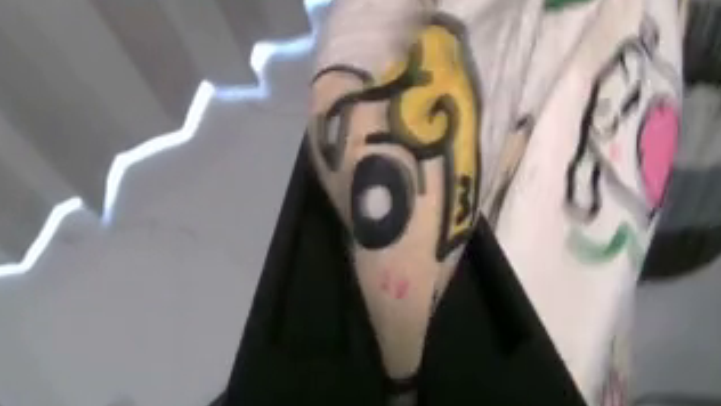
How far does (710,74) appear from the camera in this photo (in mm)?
1189

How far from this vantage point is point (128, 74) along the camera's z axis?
1.34m

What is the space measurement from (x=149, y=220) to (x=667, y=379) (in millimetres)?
953

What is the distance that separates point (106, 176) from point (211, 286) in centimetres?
31.8

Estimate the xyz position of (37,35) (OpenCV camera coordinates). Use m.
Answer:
(-0.531, -0.276, 1.171)

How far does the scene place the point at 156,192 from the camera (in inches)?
59.03

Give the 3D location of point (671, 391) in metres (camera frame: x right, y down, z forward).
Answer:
(0.445, 0.268, 1.123)

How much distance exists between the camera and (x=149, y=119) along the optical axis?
4.710 ft

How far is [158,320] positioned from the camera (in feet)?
4.43

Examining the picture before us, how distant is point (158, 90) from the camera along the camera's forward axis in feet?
4.60

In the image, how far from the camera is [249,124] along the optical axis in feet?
5.08

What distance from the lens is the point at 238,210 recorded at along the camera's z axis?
56.82 inches

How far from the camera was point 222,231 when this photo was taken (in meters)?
1.42

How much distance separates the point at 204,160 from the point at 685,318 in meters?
0.92

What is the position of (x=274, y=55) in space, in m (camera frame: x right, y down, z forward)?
(-0.183, -0.317, 1.570)

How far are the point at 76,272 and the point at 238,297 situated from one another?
0.35 m
